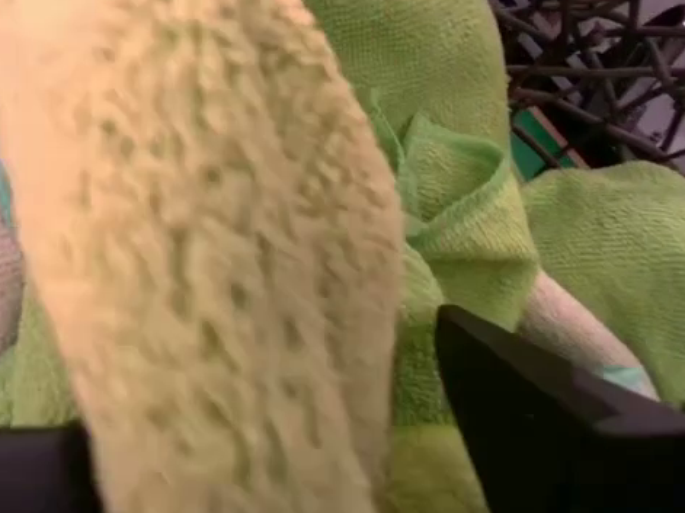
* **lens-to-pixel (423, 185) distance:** 16.0 cm
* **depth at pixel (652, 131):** 20.0 cm
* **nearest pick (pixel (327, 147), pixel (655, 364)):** Pixel (327, 147)
